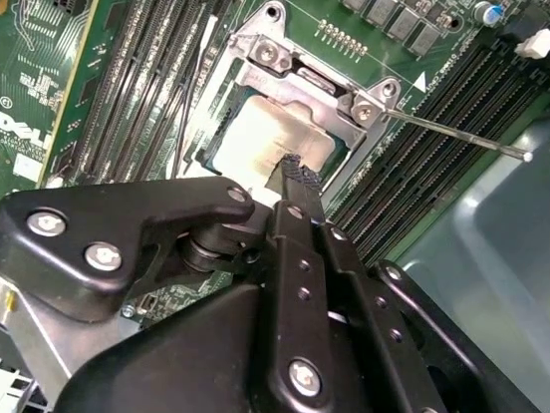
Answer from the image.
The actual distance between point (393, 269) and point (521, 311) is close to 6 cm.
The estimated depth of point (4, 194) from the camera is 19 cm.
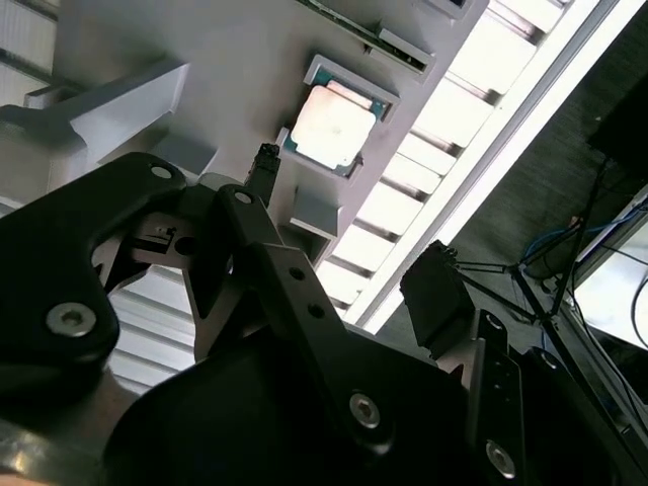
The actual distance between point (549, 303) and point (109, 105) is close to 113 cm.
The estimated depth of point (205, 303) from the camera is 10 cm.
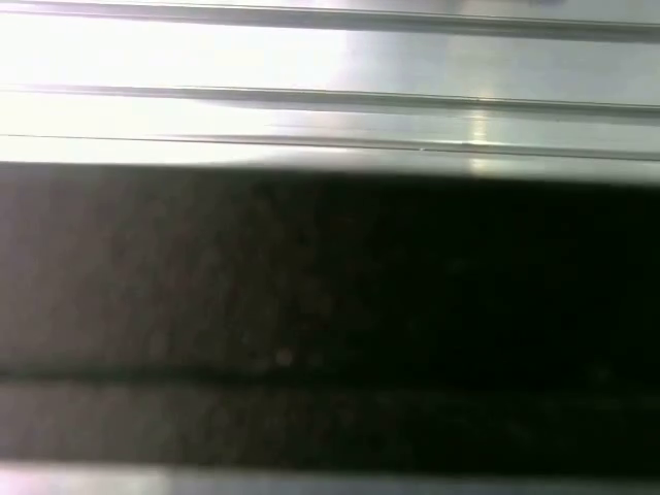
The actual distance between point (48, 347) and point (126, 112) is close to 11 cm.
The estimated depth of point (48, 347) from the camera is 16 cm.
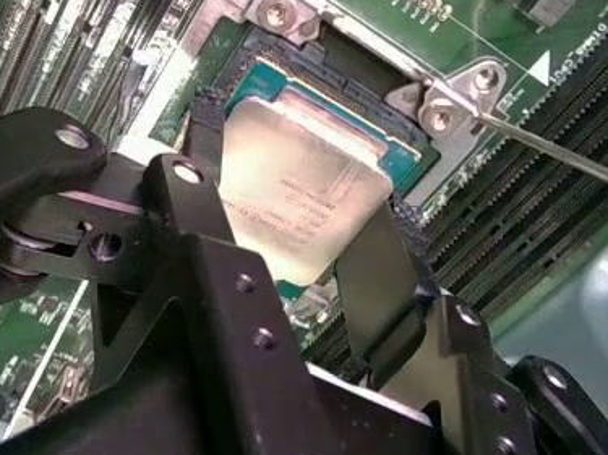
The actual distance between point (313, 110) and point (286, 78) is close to 1 cm.
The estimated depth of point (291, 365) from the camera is 8 cm.
